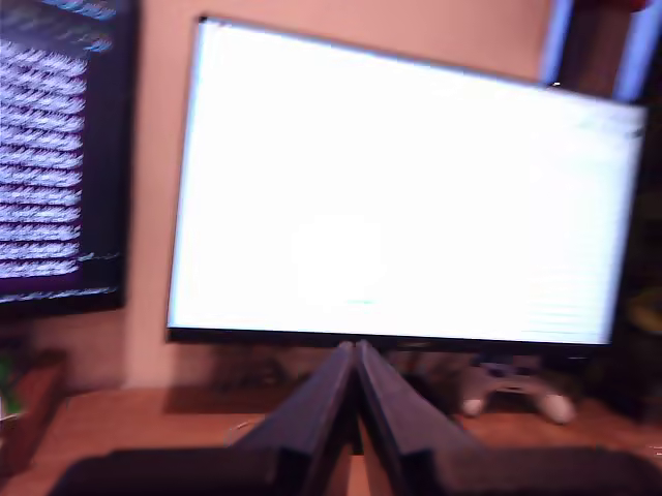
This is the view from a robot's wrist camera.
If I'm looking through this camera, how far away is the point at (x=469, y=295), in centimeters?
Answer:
Depth: 55.6 cm.
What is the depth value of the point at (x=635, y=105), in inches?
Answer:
Somewhere near 22.9 in.
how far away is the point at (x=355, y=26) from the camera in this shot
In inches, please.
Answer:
About 23.5 in from the camera.
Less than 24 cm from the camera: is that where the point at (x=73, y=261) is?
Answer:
No.
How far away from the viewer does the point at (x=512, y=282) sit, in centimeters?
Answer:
Close to 56.9 cm.
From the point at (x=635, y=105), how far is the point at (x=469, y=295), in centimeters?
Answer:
Close to 31.5 cm.
